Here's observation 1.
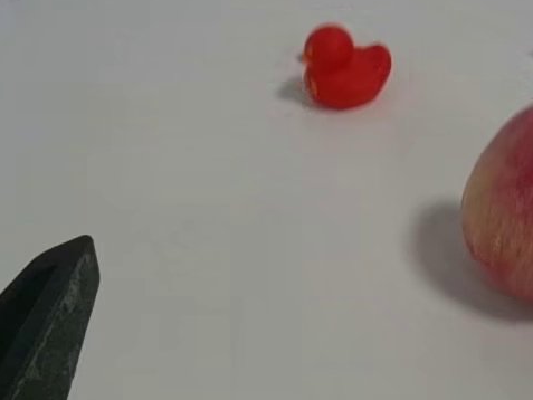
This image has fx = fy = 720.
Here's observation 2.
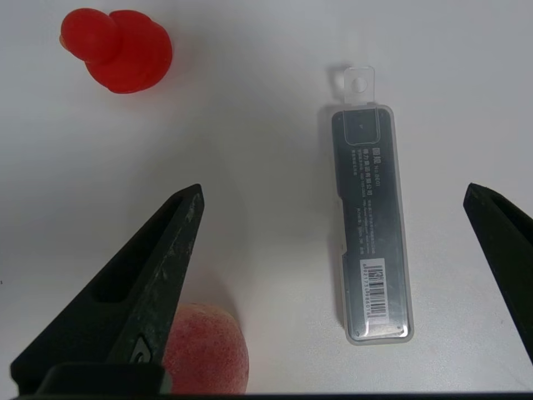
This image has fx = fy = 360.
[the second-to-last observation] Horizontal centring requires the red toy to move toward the left.
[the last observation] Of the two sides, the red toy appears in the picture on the left.
